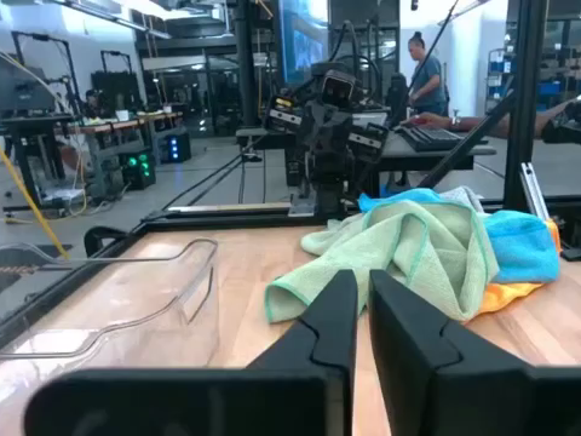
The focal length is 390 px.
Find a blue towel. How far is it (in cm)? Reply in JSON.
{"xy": [518, 231], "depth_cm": 51.7}
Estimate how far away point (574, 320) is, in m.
0.423
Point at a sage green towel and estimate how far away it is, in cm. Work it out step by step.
Pixel: (424, 241)
Endpoints: (310, 261), (495, 260)
Apparent span = sqrt((495 - 310)**2 + (261 - 260)**2) = 185 px
True span ~ 21.9 cm
Distance from the camera = focal length * true span / apparent span = 390 * 21.9 / 185 = 46.2 cm
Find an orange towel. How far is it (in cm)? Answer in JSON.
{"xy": [501, 294], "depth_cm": 46.4}
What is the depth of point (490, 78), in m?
4.609
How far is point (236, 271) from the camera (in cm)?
58.0
